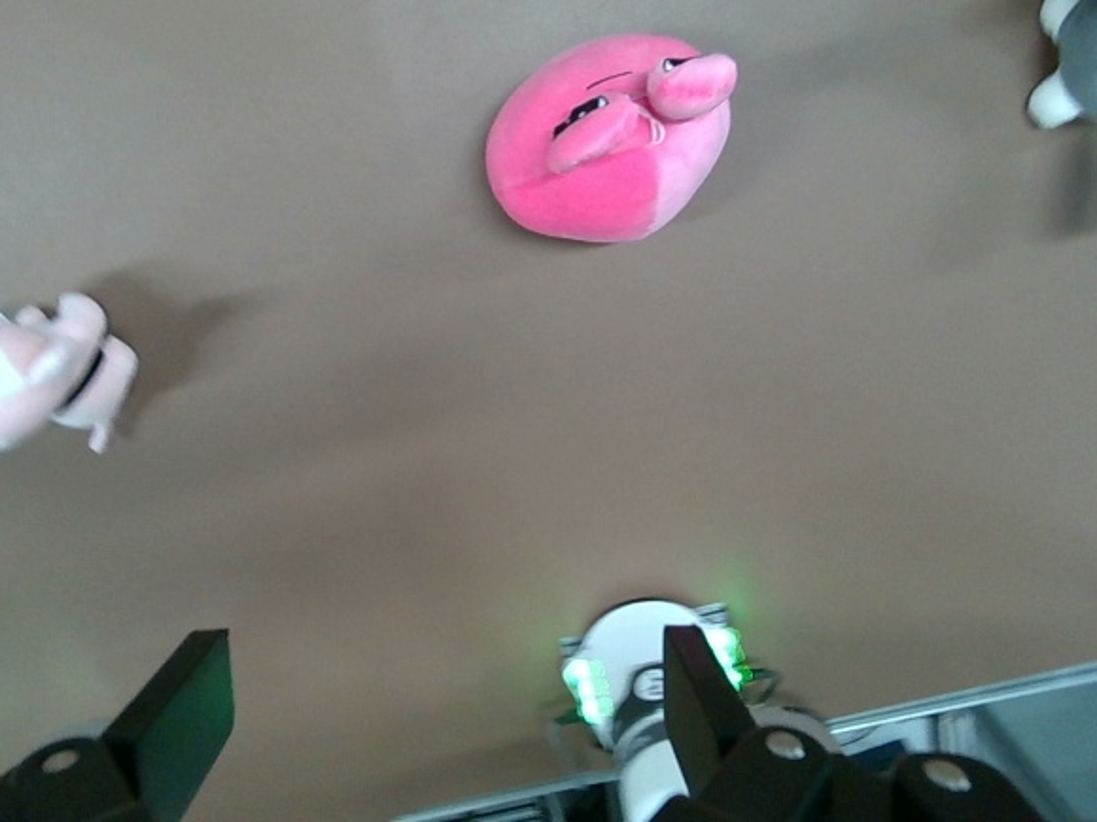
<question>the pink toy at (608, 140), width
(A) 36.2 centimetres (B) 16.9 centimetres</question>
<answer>B</answer>
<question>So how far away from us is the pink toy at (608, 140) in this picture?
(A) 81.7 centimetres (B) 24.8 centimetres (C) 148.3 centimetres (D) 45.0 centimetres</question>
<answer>D</answer>
